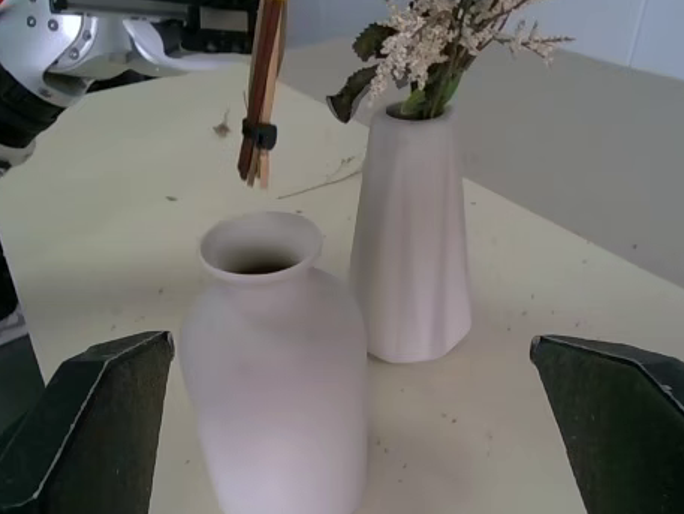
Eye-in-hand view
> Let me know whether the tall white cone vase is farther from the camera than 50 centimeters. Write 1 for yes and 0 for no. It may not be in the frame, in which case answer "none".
0
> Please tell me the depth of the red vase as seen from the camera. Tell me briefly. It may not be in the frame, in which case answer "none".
none
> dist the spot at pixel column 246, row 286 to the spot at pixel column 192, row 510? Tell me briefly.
~13.8 centimeters
